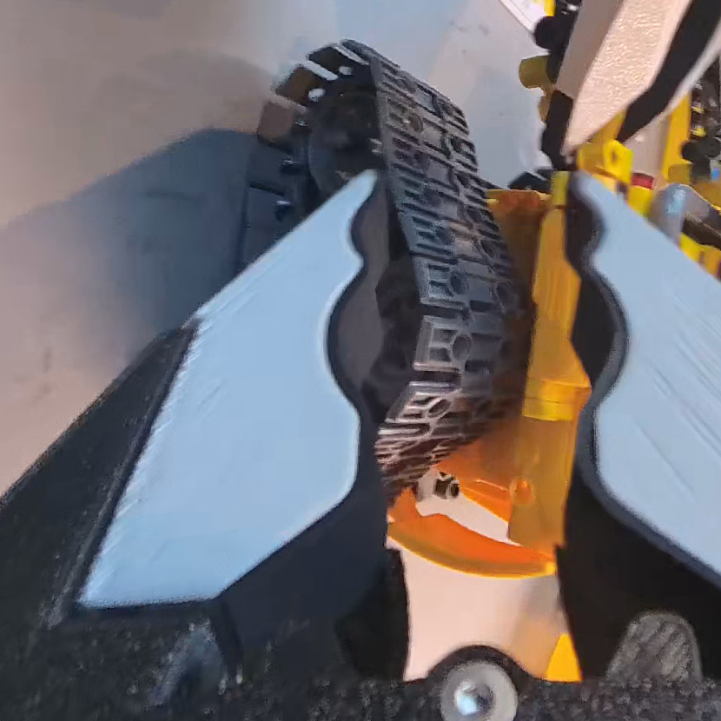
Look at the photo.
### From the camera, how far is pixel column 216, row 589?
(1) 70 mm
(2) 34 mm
(1) 70 mm

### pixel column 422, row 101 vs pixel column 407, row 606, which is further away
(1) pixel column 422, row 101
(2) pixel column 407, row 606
(2) pixel column 407, row 606

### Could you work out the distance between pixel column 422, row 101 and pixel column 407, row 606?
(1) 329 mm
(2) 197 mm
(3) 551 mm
(2) 197 mm

